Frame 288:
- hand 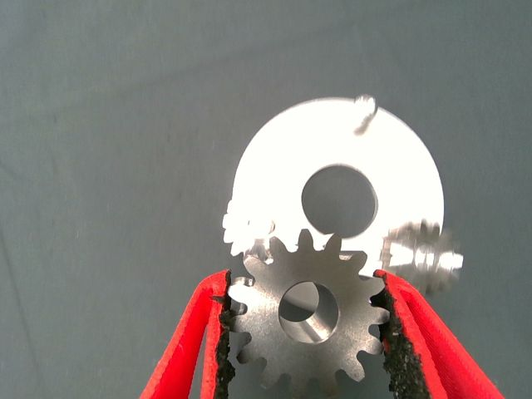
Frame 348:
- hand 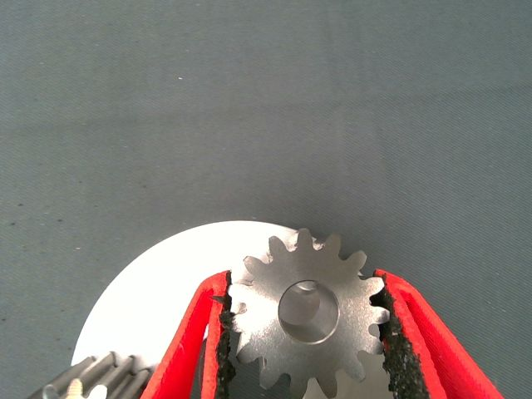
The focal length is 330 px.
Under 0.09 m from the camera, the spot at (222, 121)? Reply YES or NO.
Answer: NO
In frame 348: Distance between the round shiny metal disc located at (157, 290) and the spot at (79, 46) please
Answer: 0.119 m
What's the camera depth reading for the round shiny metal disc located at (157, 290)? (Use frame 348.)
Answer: 0.134 m
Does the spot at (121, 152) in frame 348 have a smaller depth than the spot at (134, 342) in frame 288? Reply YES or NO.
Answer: YES
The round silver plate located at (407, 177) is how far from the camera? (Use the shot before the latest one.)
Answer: 0.220 m
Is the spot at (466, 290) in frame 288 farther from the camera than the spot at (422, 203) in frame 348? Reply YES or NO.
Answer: YES
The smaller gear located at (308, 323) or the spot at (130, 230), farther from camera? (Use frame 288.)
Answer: The spot at (130, 230)
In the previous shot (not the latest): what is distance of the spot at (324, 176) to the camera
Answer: 0.217 m
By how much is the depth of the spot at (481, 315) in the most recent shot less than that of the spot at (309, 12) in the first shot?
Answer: 0.081 m
